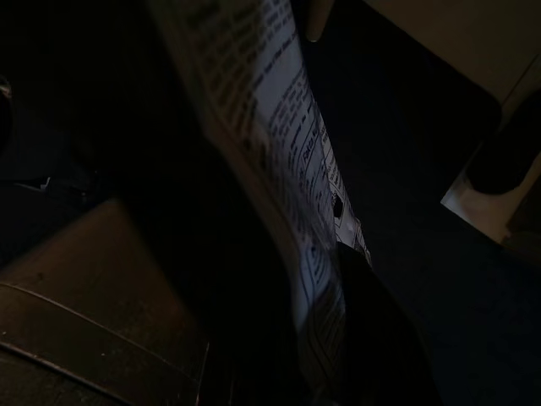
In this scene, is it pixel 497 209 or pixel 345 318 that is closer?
pixel 345 318

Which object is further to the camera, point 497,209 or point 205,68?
point 497,209

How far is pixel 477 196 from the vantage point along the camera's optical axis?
60.3 centimetres

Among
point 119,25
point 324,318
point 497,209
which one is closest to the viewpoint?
point 119,25

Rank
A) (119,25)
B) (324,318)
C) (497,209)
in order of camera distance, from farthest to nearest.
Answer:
(497,209)
(324,318)
(119,25)

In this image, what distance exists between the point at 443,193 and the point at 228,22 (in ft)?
2.201

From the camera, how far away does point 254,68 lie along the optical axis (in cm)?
5.2

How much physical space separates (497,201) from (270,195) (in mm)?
678

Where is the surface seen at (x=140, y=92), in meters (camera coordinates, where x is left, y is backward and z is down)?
(0.018, -0.047, -0.015)

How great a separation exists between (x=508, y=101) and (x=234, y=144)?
73.6cm

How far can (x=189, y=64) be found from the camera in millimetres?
45

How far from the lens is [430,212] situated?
2.086 ft

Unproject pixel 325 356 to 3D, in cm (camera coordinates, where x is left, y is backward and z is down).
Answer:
(-1.0, -6.6, 3.0)

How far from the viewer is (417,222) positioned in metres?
0.620

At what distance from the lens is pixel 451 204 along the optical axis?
23.94 inches

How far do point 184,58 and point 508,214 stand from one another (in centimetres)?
70.7

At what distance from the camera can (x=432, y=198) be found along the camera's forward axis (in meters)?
0.637

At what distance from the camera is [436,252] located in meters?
0.612

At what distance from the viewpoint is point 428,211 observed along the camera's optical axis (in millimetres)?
638

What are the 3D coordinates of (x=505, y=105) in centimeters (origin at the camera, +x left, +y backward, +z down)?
(-42.6, -61.7, -17.2)
